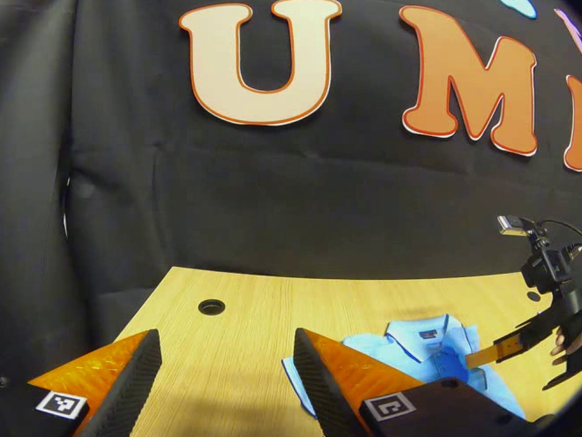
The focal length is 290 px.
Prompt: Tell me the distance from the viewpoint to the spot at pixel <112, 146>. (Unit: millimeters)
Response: The camera is 482 millimeters from the spot at pixel <112, 146>.

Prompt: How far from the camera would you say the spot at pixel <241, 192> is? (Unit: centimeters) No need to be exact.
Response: Its depth is about 58 centimeters.

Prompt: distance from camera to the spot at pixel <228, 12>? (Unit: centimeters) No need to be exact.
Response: I'd say 42 centimeters.

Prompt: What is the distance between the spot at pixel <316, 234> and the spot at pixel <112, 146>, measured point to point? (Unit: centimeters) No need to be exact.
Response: 49 centimeters or so.

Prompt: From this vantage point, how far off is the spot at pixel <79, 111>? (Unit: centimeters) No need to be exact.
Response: 42 centimeters, roughly.

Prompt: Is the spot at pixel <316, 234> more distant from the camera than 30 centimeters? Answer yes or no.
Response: yes

